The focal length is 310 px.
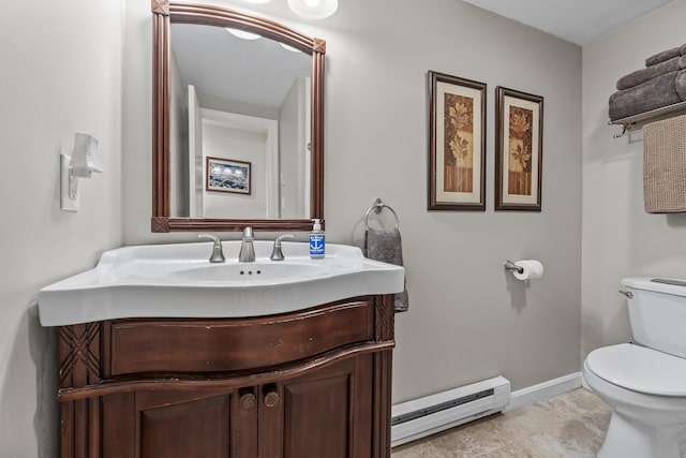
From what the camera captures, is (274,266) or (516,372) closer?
(274,266)

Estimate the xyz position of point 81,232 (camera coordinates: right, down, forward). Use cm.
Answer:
(-68, 1, 81)

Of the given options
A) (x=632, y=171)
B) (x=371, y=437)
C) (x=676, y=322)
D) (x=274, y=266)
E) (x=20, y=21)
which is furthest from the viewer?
(x=632, y=171)

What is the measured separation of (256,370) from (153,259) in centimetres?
61

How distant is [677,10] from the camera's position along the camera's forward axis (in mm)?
1604

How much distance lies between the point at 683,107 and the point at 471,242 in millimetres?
1138

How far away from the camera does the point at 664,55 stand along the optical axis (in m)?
1.50

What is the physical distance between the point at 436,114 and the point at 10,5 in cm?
146

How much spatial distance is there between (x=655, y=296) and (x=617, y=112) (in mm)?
962

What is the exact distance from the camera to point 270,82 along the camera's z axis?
50.5 inches

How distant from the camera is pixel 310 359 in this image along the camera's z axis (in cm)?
77

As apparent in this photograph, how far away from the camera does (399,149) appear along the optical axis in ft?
4.89

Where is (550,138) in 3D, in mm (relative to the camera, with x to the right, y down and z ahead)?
(1271, -552, 1912)

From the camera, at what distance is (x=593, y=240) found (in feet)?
6.47

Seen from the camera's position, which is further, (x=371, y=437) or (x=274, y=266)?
(x=274, y=266)

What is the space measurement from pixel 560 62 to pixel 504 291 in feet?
4.80

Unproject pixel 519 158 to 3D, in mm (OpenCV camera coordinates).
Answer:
(1010, -405, 1788)

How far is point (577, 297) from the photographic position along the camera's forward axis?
6.64 ft

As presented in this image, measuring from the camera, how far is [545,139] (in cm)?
189

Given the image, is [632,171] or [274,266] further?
[632,171]

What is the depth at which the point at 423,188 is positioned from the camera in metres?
1.54

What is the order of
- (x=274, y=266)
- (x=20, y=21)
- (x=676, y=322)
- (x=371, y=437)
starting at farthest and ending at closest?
1. (x=676, y=322)
2. (x=274, y=266)
3. (x=371, y=437)
4. (x=20, y=21)

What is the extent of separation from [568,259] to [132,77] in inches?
96.6
